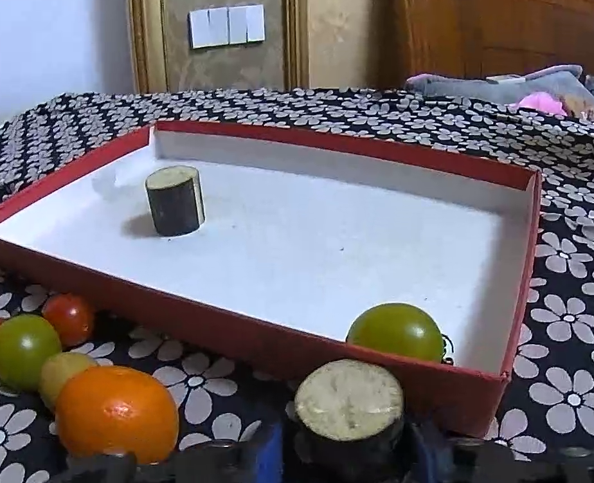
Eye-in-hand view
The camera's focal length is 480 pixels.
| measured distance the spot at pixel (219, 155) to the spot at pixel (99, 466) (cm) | 32.4 |
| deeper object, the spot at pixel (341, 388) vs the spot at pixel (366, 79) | spot at pixel (366, 79) |
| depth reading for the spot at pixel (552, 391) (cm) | 16.5 |
